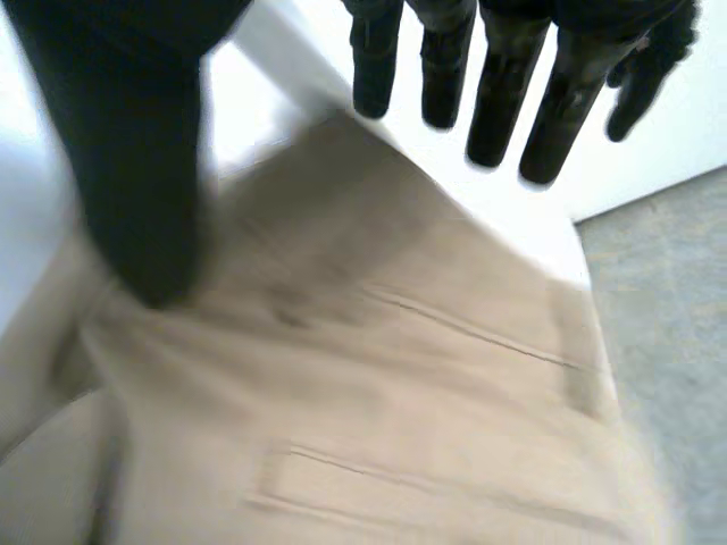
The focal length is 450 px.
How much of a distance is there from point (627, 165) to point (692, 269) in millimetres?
203

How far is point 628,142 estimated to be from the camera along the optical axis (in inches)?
28.90

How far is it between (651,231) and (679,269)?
0.314ft

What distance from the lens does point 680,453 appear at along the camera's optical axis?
1.969 ft

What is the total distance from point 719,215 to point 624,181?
152 mm

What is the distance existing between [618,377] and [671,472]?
0.486 feet

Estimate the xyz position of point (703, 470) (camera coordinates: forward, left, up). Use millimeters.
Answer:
(576, -447, -262)

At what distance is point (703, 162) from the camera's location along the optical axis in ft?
2.462

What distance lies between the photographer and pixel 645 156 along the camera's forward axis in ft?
2.468

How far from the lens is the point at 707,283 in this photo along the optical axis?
68.6 centimetres

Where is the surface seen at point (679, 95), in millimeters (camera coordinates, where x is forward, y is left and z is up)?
(661, -478, 258)

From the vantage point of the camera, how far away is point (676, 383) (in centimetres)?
64.6

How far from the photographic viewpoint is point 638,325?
723 mm

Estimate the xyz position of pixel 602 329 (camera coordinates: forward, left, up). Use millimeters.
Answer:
(760, -415, -104)

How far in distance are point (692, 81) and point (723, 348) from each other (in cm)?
38.6

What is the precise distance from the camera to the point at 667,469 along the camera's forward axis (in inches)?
23.69

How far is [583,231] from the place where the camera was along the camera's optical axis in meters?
0.882
